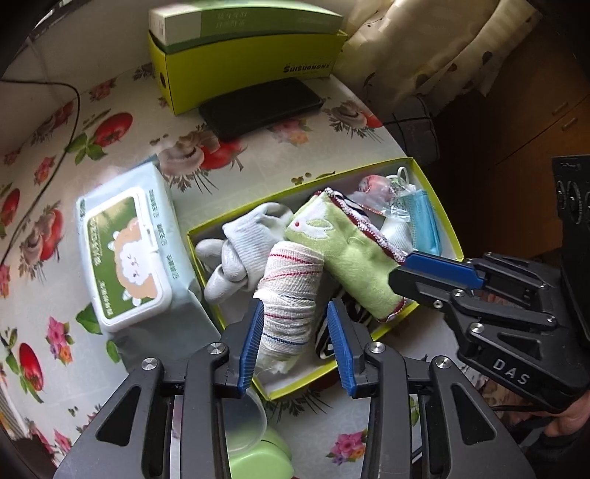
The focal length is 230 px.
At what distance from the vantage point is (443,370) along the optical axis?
5.9 centimetres

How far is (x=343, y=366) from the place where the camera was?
0.080 metres

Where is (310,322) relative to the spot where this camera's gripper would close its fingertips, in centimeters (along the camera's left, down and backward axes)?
(-1.2, 1.8, -2.0)

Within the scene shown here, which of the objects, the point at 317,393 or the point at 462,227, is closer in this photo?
the point at 317,393

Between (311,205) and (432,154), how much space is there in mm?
656

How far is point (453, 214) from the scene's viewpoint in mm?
830

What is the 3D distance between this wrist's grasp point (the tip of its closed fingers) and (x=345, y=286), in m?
0.054

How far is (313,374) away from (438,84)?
0.874 meters

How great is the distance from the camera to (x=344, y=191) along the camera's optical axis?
0.230 m

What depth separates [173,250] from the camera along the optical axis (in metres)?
0.139

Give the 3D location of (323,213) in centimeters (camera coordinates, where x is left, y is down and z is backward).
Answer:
(-2.3, -2.6, -17.4)

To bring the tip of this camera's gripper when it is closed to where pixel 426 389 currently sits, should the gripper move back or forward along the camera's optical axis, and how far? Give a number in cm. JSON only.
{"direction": "back", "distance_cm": 7.0}

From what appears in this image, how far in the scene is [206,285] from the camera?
0.160m

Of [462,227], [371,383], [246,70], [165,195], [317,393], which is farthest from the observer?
[462,227]

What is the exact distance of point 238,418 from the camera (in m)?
0.121

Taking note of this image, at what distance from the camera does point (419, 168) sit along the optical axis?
0.250 metres

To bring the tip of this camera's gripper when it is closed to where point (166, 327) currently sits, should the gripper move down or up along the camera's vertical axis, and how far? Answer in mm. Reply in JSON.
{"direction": "down", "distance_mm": 20}

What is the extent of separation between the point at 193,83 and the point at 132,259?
22.1cm

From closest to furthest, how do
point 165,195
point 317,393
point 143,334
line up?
point 143,334, point 165,195, point 317,393

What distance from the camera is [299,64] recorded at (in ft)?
0.855

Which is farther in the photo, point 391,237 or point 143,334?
point 391,237

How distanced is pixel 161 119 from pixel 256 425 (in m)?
0.345

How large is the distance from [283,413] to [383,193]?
239mm

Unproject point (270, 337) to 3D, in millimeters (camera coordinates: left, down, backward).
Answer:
(15, 58, -137)

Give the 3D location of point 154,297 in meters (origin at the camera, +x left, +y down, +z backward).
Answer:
(0.087, 0.031, -0.121)

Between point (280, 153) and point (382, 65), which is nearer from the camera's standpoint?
point (280, 153)

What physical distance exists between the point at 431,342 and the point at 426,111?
0.702m
